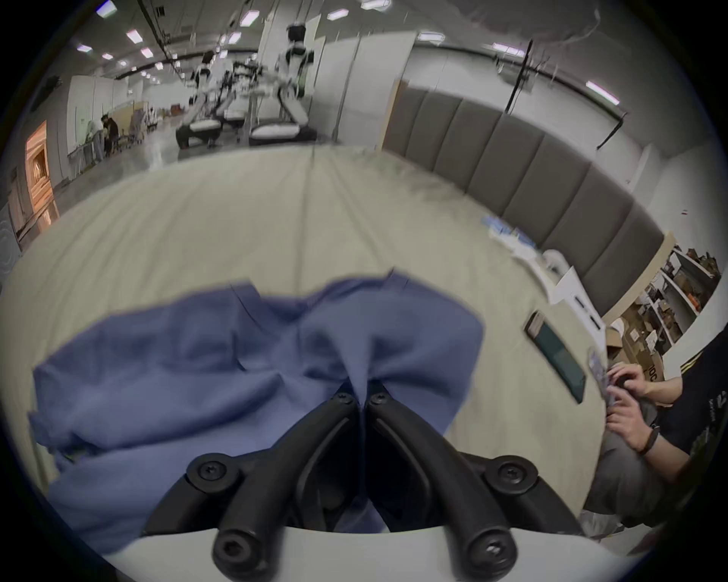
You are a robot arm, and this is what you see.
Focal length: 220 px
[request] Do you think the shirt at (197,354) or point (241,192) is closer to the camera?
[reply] shirt at (197,354)
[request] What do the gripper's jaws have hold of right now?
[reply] A piece of blue fabric.
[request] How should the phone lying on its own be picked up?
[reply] Gently by its edges, without pressing the screen.
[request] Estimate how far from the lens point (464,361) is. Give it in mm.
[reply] 149
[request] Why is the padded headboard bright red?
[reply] It isn't red; it's grey.
